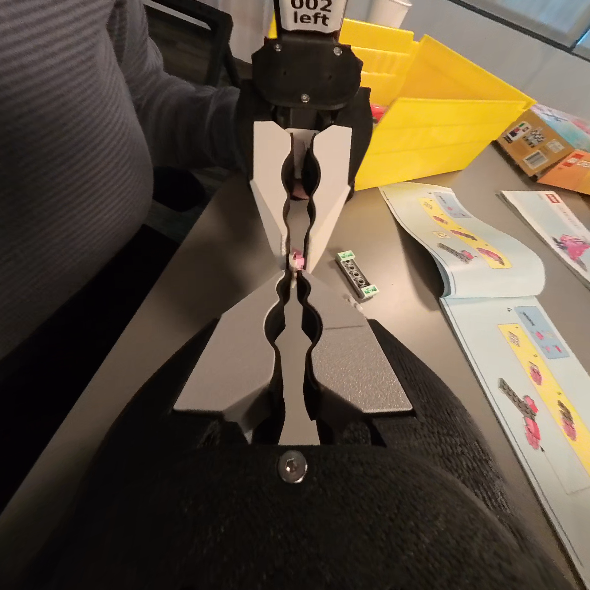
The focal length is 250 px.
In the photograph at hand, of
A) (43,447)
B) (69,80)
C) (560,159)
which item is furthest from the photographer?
(560,159)

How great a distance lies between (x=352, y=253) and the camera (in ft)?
0.764

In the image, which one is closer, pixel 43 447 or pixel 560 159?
pixel 43 447

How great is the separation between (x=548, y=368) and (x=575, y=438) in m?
0.056

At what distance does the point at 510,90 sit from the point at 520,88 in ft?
9.913

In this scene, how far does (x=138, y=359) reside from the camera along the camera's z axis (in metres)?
0.152

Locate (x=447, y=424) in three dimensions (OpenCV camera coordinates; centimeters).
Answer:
(3.8, 3.2, 6.1)

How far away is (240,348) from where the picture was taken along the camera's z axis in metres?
0.083

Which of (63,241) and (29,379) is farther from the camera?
(29,379)

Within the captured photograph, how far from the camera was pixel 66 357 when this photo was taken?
0.234 metres

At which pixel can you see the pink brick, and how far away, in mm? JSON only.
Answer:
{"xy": [299, 260], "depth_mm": 152}

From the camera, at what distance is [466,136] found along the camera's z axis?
0.312 meters

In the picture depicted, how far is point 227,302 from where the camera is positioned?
18.5 cm

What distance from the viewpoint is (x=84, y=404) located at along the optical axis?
0.441 feet

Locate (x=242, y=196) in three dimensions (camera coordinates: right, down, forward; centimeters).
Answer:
(-5.3, -10.1, 25.2)

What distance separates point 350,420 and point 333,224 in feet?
0.406

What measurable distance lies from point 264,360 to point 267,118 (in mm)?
162

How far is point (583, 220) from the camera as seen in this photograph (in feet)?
1.341
